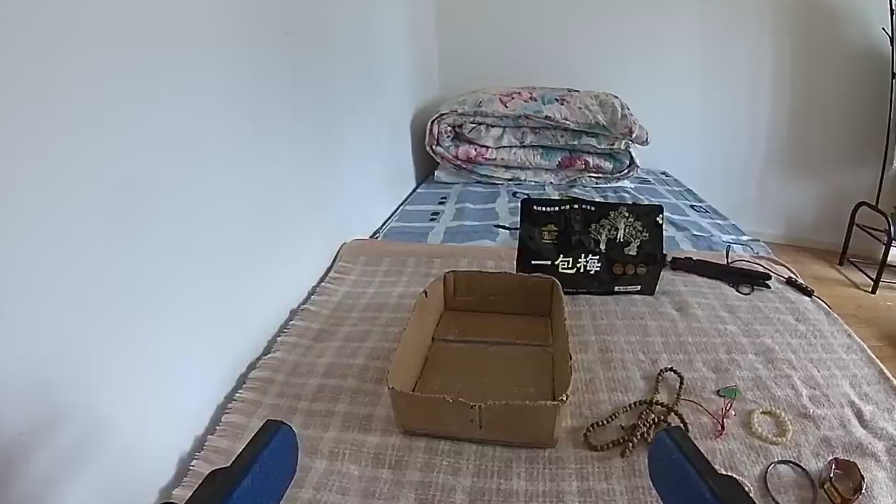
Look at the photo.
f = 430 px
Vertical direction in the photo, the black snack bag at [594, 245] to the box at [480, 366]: down.
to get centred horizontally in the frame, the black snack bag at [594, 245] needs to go left.
